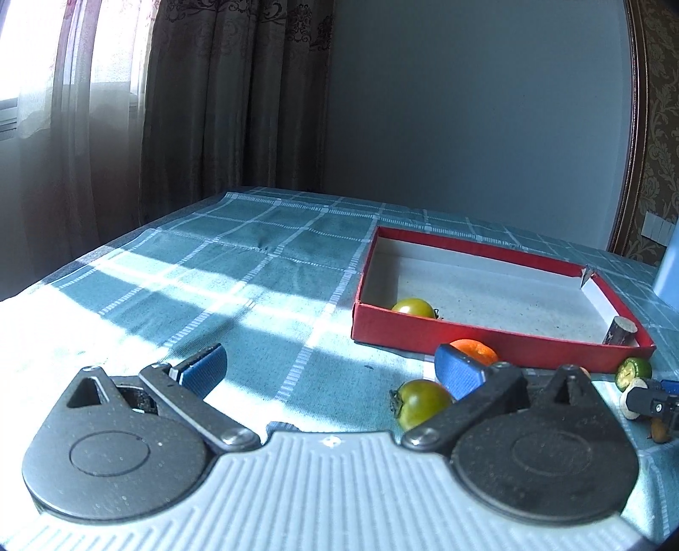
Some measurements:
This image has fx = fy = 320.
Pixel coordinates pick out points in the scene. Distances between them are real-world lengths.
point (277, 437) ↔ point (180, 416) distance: 3 cm
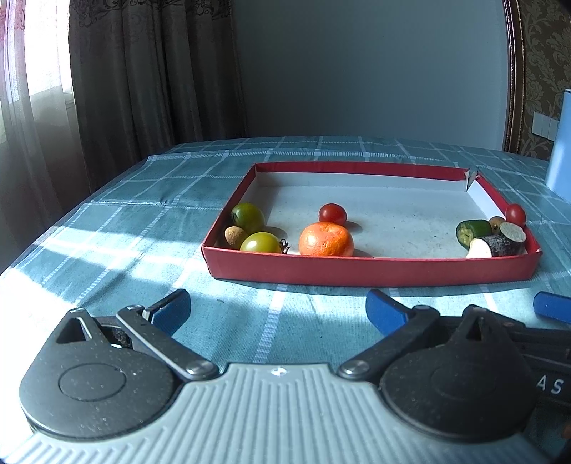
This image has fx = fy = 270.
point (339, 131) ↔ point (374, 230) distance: 98 cm
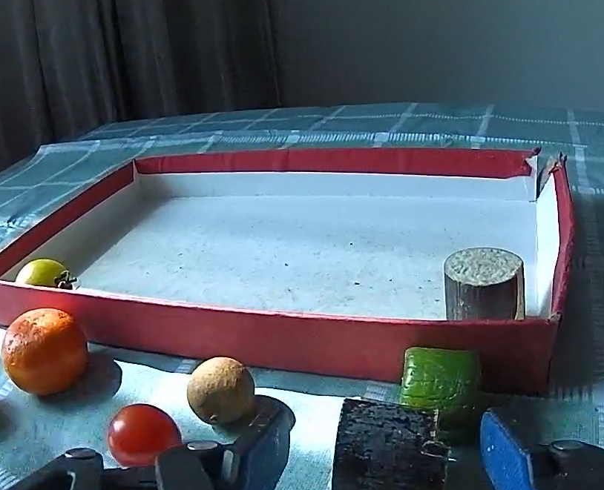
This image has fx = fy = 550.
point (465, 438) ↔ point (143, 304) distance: 14 cm
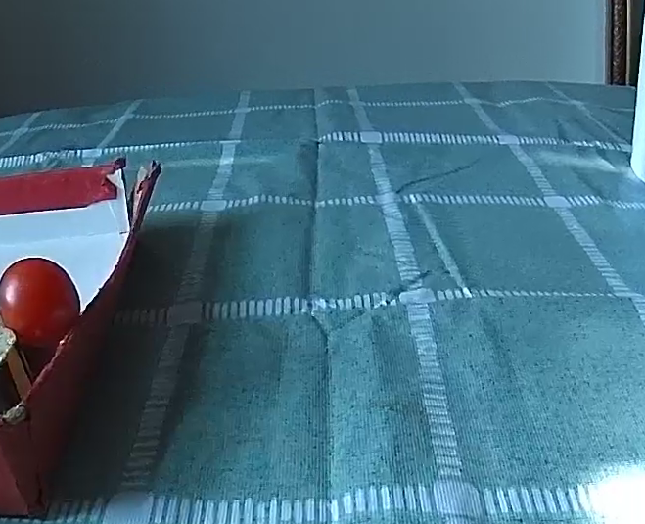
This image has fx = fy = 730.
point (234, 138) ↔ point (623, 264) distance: 27 cm
